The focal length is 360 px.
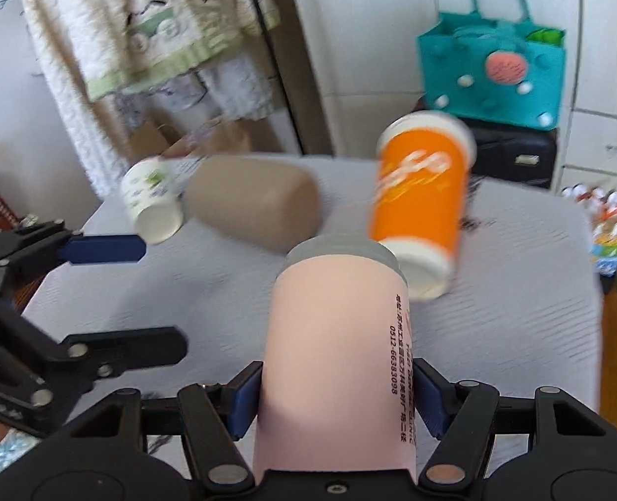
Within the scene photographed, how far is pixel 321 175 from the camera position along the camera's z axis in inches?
15.41

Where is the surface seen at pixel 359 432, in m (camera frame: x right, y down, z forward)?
(0.014, 0.053, 0.097)

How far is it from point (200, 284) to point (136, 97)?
1437 mm

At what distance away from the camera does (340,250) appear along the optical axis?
14.3 centimetres

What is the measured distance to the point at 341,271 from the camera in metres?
0.14

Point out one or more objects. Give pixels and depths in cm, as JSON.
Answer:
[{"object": "pink cup", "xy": [339, 355], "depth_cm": 11.1}]

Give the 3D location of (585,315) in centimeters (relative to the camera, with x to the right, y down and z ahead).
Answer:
(20.4, 4.4, 21.3)

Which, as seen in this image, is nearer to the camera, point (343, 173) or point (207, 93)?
point (343, 173)

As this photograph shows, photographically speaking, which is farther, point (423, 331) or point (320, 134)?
point (320, 134)

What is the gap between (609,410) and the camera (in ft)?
2.16

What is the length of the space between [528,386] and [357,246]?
0.16 meters

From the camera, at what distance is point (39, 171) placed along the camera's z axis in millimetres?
1148

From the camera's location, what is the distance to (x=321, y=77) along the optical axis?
948 mm

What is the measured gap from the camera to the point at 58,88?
0.73 metres

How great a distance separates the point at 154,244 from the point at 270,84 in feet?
2.90

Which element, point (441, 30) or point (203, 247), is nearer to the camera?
point (203, 247)

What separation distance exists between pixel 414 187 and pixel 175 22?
686mm

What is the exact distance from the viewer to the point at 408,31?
764 mm
